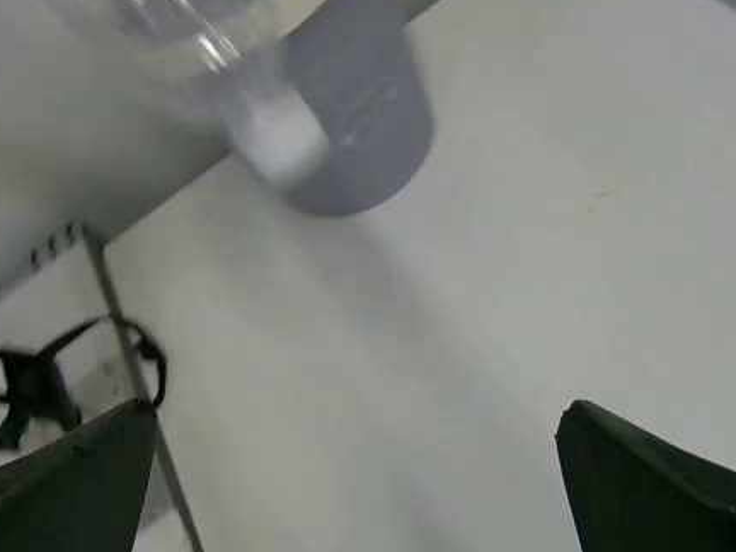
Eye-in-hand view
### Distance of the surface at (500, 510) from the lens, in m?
0.513

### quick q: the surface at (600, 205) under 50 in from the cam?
yes

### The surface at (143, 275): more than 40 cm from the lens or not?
yes

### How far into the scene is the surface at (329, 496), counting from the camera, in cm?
57.2

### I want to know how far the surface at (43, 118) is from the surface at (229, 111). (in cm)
38.2

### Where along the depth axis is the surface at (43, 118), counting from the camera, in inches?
31.1

